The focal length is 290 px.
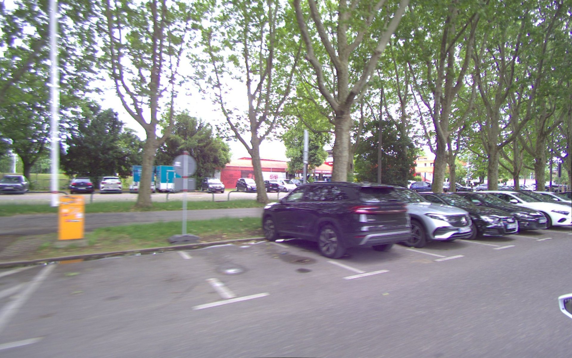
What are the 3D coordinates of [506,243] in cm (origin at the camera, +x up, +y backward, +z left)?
(-160, -788, -587)

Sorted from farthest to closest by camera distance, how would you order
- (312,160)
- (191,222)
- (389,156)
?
(312,160), (389,156), (191,222)

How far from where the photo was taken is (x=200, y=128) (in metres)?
36.7

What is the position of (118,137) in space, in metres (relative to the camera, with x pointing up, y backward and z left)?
(4.40, -30.84, 17.81)

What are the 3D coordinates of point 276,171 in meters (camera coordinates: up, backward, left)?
(1.37, -45.31, 1.89)

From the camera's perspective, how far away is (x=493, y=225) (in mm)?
8387

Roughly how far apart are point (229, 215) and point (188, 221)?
1823mm

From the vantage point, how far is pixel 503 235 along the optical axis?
906 cm

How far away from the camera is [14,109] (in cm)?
2967

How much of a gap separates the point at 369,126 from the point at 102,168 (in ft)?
90.1

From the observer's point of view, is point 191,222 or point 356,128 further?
point 356,128

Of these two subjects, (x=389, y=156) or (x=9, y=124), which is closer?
(x=389, y=156)

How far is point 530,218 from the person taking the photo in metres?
9.72

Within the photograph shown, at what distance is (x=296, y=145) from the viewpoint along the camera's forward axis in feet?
142

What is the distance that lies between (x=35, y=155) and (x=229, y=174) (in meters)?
20.9

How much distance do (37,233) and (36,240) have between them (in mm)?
957

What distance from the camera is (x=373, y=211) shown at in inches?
235

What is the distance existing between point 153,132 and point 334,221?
12573mm

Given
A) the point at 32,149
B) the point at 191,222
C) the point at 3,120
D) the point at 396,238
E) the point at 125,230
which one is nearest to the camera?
the point at 396,238

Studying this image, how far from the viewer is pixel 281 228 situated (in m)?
8.09

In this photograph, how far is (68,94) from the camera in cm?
1682

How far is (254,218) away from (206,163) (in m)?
26.2
